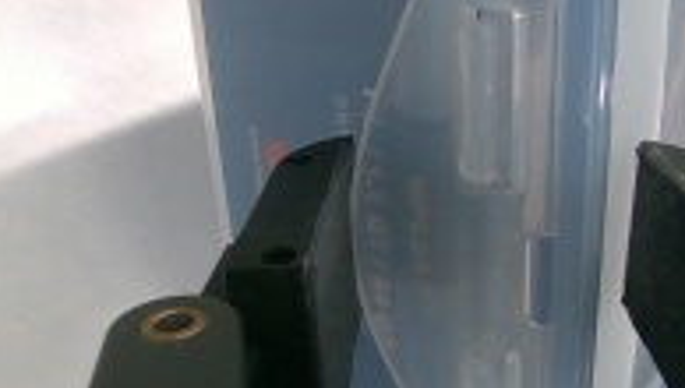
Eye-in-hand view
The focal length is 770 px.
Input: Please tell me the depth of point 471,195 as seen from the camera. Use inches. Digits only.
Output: 4.7
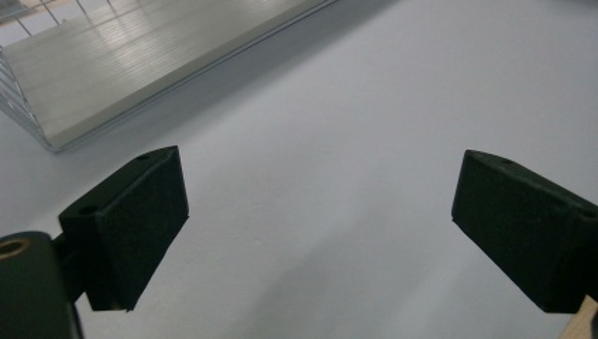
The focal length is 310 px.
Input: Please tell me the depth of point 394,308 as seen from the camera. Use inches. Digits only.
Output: 5.5
